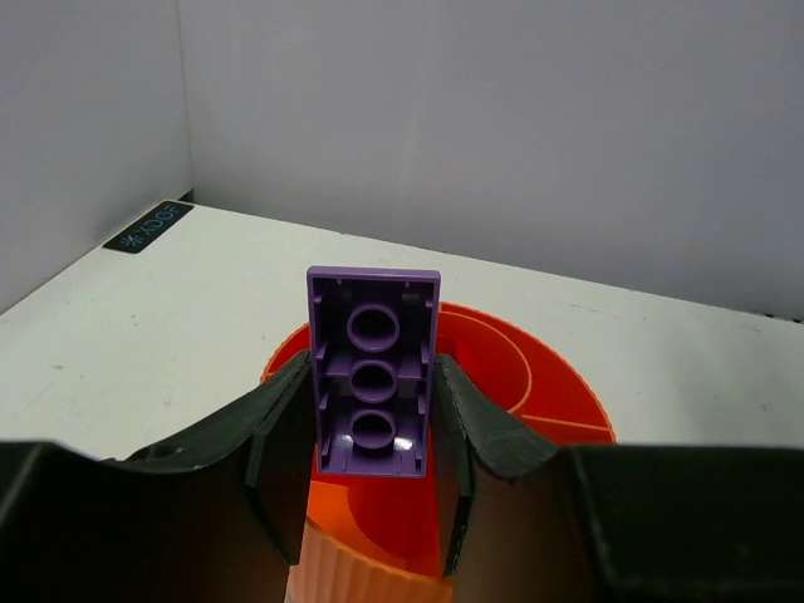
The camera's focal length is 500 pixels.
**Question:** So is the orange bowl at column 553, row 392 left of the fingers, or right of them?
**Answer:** right

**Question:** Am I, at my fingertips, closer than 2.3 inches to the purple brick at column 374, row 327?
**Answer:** Yes

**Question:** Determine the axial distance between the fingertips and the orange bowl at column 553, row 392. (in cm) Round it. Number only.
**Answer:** 4

